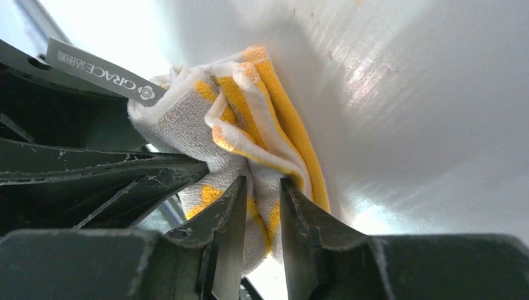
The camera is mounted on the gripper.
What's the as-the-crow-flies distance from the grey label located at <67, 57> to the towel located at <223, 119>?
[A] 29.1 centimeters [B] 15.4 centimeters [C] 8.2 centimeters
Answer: C
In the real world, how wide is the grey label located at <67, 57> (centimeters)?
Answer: 1.3 centimeters
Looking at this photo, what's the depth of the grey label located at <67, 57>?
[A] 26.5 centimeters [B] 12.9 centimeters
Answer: B
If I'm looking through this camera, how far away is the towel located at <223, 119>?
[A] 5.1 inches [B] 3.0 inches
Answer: A
